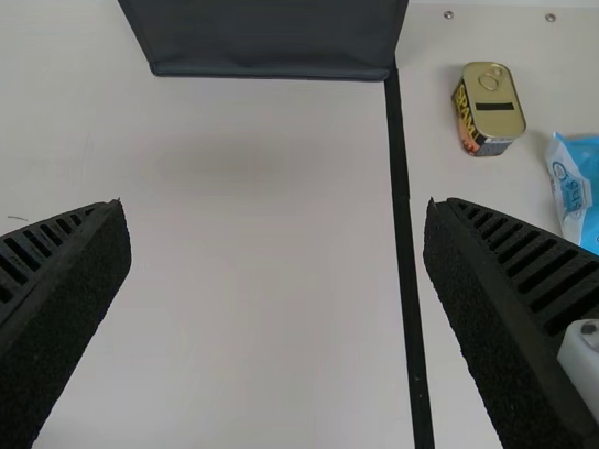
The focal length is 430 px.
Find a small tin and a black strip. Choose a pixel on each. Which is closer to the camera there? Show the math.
Small tin: at (487, 105), depth ≈ 47.0 cm
Black strip: at (421, 409), depth ≈ 38.7 cm
Comparison: 38.7 < 47.0
Closer: black strip
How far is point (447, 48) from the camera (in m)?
0.566
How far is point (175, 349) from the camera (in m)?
0.405
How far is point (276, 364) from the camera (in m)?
0.401
